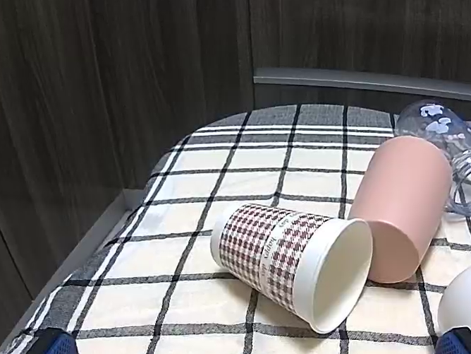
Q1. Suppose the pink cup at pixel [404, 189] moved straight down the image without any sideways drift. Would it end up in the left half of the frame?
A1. No

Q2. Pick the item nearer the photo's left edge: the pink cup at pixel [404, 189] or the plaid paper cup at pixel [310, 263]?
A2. The plaid paper cup

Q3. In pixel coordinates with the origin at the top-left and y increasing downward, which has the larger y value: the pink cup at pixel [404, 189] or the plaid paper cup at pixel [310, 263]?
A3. The plaid paper cup

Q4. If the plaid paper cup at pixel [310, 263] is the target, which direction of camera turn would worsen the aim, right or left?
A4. Left

